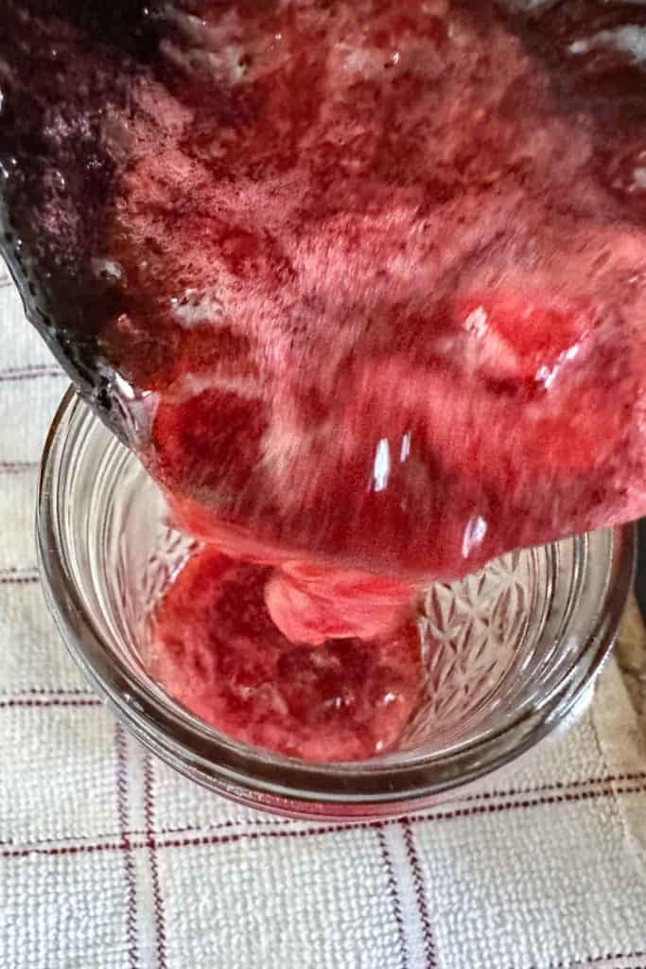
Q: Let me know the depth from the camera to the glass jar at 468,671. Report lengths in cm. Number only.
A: 26.3
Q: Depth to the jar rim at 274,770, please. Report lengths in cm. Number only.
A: 21.8
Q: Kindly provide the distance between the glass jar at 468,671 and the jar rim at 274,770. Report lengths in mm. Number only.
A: 53
